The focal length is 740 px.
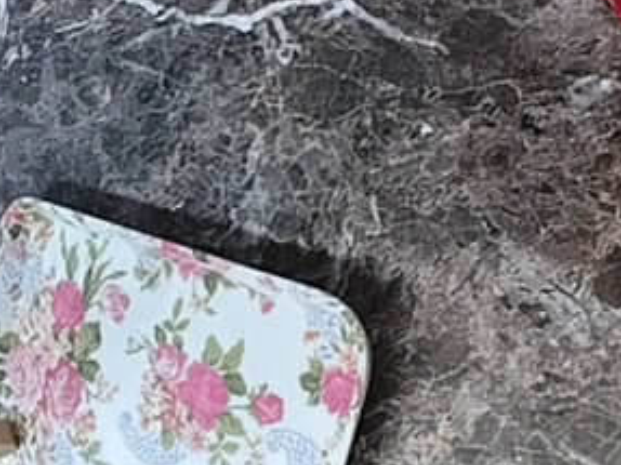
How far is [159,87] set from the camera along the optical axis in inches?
12.17

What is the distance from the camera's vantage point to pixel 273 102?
273 millimetres

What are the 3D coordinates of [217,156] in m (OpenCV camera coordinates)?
(-0.036, -0.030, 0.288)

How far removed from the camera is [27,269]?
348 mm

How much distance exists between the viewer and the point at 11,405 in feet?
1.137

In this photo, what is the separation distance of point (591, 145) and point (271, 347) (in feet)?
0.420

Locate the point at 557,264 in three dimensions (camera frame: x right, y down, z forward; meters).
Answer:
(0.072, 0.010, 0.210)

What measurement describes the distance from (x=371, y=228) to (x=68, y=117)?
0.177 meters

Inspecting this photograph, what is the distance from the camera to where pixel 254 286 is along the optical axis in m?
0.262

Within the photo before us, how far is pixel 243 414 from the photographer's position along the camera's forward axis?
0.869 ft

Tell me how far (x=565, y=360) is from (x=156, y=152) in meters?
0.186

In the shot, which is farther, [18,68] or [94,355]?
[18,68]

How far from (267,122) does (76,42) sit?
0.433 feet

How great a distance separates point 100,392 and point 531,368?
0.608 feet

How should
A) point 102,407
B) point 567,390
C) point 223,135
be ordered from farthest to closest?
point 102,407 > point 223,135 > point 567,390

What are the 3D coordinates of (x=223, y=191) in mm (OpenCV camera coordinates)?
(-33, -16, 283)

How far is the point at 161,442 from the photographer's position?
0.285m

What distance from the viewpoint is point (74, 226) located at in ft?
1.069

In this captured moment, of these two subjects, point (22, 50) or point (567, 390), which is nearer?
point (567, 390)

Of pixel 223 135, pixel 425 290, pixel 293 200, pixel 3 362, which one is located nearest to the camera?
pixel 425 290

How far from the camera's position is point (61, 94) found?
13.72 inches

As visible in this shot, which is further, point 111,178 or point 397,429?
point 111,178

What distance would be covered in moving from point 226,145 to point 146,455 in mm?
130
